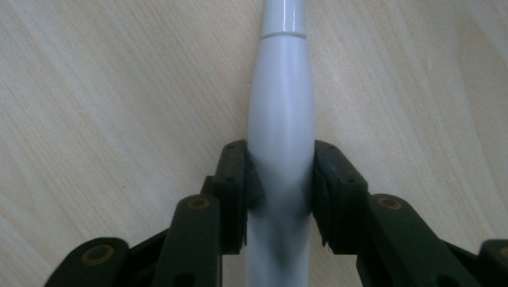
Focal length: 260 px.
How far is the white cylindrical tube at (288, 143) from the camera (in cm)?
8.5
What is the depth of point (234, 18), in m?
0.10
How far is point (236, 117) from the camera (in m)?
0.11
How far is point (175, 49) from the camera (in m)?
0.10
